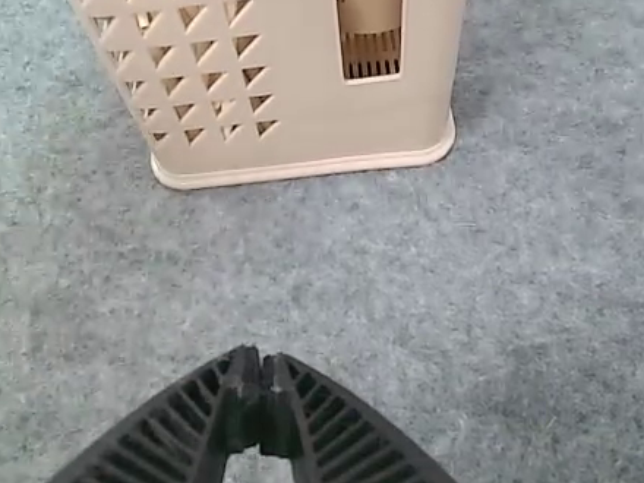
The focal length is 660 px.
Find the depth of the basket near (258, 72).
~10.0 in.
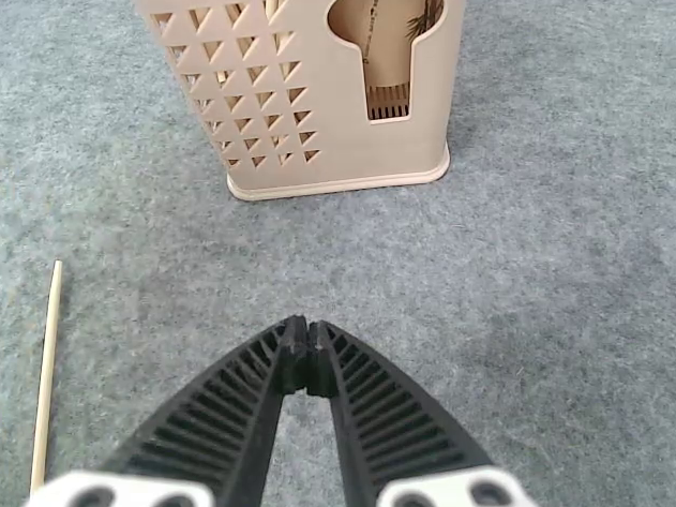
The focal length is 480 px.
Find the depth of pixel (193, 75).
~9.1 in.
